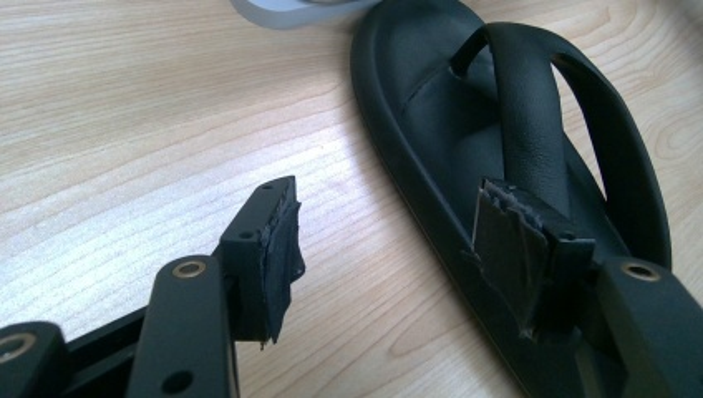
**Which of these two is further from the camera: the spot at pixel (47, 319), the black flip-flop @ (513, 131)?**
the black flip-flop @ (513, 131)

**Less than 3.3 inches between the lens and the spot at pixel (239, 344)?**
nope

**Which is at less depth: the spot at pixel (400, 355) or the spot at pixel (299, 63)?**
the spot at pixel (400, 355)

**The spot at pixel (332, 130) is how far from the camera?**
approximately 7.3 inches

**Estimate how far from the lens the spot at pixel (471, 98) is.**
approximately 8.1 inches

